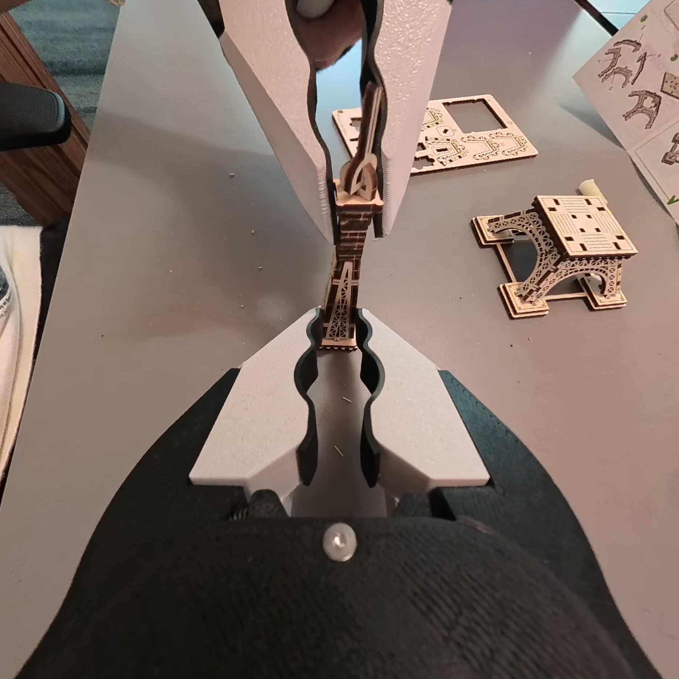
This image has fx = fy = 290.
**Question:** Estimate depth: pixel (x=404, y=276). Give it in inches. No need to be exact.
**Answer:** 8 inches

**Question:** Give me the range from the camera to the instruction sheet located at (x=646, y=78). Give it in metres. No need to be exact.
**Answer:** 0.25 metres

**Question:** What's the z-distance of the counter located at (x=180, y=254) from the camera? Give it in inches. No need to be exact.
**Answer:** 7 inches

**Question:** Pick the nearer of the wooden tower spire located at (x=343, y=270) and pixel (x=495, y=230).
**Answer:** the wooden tower spire located at (x=343, y=270)

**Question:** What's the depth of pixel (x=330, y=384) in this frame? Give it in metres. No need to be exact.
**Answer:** 0.16 metres

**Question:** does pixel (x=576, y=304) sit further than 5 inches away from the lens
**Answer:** yes

